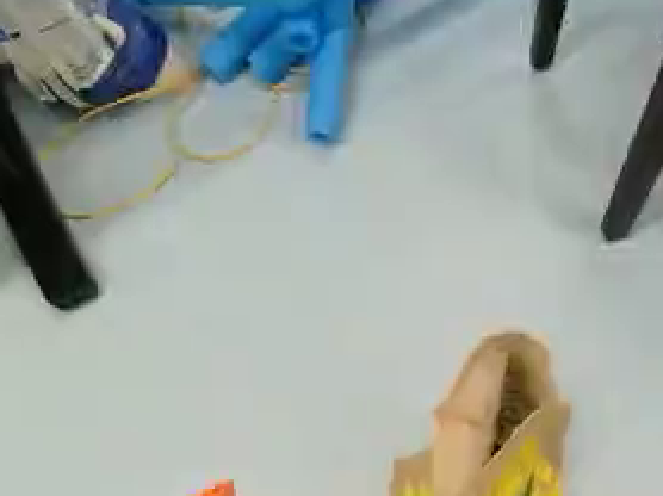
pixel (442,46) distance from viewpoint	1.14 meters
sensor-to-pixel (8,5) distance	1.02 meters
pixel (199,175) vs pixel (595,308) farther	pixel (199,175)
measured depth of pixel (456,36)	1.15 meters
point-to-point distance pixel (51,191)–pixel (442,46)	0.72 meters
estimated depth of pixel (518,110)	1.03 meters
